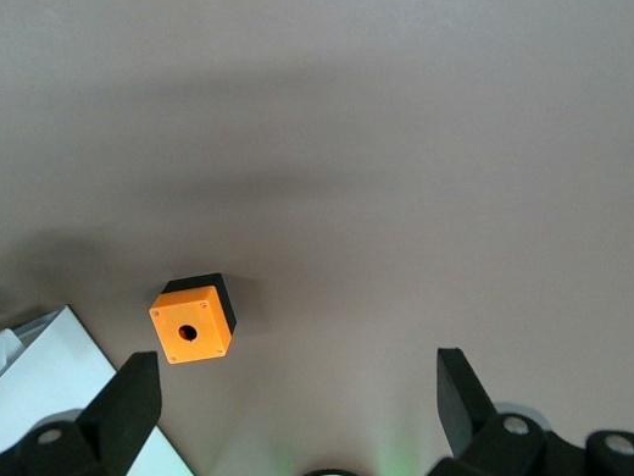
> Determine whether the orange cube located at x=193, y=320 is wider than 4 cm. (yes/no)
yes
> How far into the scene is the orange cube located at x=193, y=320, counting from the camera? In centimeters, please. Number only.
53.9
